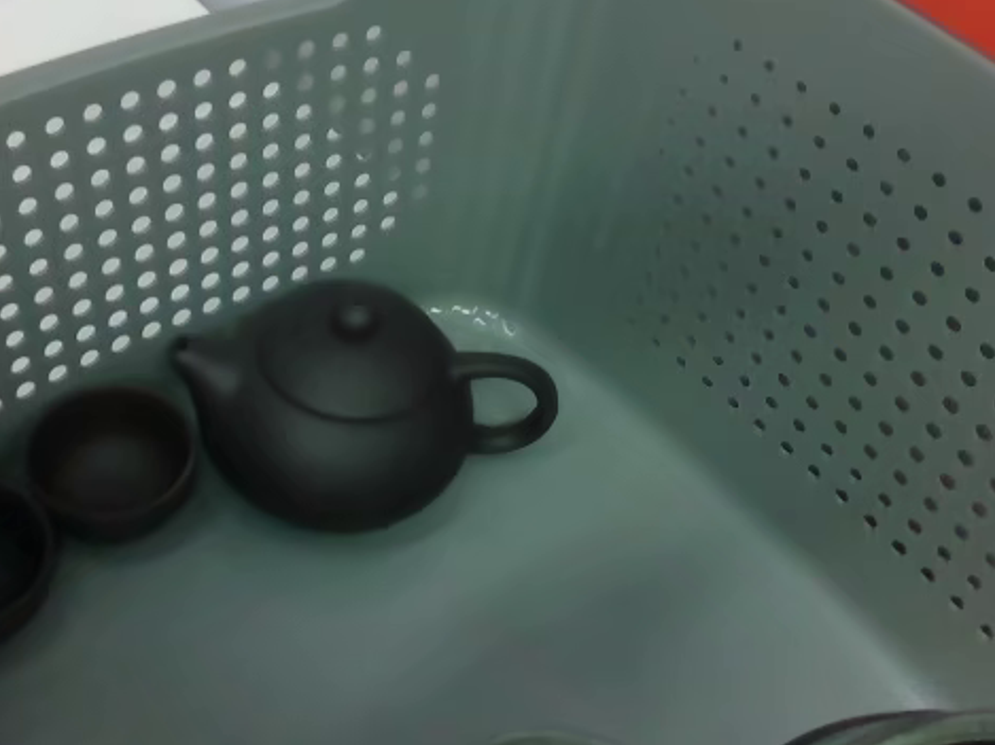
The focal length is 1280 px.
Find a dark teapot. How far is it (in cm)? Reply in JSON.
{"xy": [334, 402], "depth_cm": 35.4}
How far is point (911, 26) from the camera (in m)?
0.293
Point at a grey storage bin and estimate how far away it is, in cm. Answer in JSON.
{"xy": [580, 107], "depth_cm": 38.6}
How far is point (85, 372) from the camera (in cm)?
38.1
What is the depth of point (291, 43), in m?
0.344
